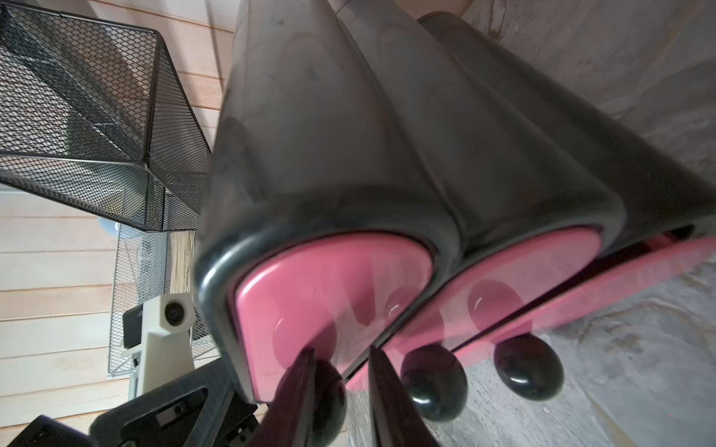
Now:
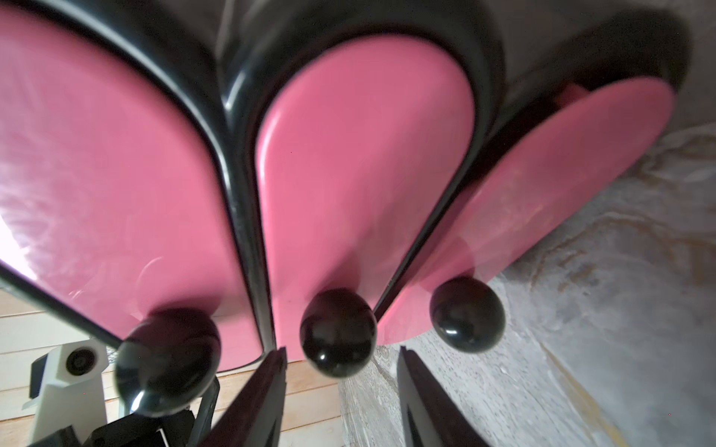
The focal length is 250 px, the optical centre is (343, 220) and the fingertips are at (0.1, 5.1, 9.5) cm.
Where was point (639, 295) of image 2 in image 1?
[678, 367]
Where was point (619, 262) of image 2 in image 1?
[661, 338]
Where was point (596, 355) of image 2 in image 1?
[639, 409]
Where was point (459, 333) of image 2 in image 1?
[528, 385]
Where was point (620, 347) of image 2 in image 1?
[661, 405]
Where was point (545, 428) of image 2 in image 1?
out of view
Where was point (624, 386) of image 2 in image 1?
[665, 437]
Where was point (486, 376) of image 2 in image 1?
[527, 413]
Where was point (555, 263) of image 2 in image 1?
[602, 328]
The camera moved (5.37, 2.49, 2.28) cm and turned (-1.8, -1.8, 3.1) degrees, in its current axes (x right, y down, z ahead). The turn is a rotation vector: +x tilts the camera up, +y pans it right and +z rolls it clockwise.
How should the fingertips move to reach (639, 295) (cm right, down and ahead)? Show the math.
In image 1: (678, 367)
Lens distortion: small
Corrected for the turn = (678, 367) rotated by (1.8, 1.8, -3.1) degrees = (702, 344)
Disparity in x = 702 - 639 = 63 px
Pixels from centre = 702 - 343 = 359 px
Depth = (focal length * move right - pixels from centre * move ahead) / disparity = (250 * 5.37 - 359 * 2.28) / 63 = (1342.5 - 818.52) / 63 = 523.98 / 63 = 8.3 cm
Right of the camera ~ 9.8 cm
Down from the camera ~ 2.3 cm
Offset = (right, down, depth) - fingertips = (9.8, 2.3, 8.3) - (0.1, 5.1, 9.5) = (9.7, -2.8, -1.2) cm
Would closing now pinch that exact spot? no
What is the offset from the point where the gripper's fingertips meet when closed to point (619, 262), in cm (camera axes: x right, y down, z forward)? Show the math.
In image 1: (661, 338)
Lens distortion: small
Corrected for the turn = (661, 338) rotated by (1.8, 1.8, -3.1) degrees = (684, 315)
Disparity in x = 684 - 619 = 65 px
Pixels from centre = 684 - 343 = 341 px
Depth = (focal length * move right - pixels from centre * move ahead) / disparity = (250 * 5.37 - 341 * 2.28) / 65 = (1342.5 - 777.48) / 65 = 565.02 / 65 = 8.7 cm
Right of the camera = (x - centre x) * depth / focal length = (619 - 343) * 8.7 / 250 = 9.6 cm
Down from the camera = (y - centre y) * depth / focal length = (262 - 220) * 8.7 / 250 = 1.5 cm
Offset = (right, down, depth) - fingertips = (9.6, 1.5, 8.7) - (0.1, 5.1, 9.5) = (9.5, -3.6, -0.8) cm
Would closing now pinch that exact spot? no
